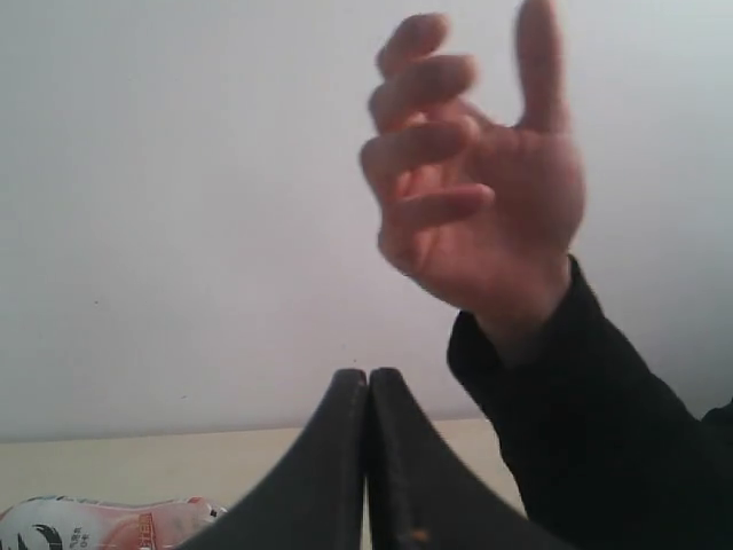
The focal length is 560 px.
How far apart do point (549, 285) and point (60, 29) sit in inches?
20.48

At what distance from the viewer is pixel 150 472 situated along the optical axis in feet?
1.948

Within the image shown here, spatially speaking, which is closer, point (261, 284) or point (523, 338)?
point (523, 338)

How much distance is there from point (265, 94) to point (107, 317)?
306 millimetres

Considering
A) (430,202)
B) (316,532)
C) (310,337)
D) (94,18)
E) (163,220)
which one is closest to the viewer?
(316,532)

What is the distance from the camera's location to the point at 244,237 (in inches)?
24.73

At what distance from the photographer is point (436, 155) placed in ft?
0.602

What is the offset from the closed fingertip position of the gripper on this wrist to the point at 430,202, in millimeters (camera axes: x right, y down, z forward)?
(23, -49, 75)

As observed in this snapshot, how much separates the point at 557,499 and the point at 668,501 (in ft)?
0.154

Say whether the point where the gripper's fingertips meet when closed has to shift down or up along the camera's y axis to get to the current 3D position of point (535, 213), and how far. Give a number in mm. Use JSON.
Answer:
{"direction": "up", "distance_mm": 47}

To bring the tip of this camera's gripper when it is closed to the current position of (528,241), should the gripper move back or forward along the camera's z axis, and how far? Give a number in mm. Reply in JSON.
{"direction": "forward", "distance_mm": 111}

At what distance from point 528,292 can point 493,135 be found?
0.067 m

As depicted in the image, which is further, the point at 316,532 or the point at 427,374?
the point at 427,374

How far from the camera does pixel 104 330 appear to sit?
2.104 feet

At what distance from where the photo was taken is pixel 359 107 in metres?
0.598

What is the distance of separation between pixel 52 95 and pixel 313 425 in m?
0.578

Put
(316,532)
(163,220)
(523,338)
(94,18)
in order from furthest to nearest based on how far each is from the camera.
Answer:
(163,220)
(94,18)
(523,338)
(316,532)

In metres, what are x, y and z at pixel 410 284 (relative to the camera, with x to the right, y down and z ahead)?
(0.055, 0.039, 0.676)

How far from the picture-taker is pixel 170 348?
659mm

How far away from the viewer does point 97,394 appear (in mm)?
664

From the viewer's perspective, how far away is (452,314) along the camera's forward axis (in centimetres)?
69.6

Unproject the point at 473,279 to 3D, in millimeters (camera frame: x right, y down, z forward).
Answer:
(44, 11, 229)

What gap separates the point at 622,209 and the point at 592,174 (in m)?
0.062

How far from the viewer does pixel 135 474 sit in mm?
591

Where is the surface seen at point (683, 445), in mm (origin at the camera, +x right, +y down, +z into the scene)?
(144, 87, 258)

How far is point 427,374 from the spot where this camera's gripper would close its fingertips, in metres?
0.617

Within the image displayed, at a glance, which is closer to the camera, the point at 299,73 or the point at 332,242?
the point at 299,73
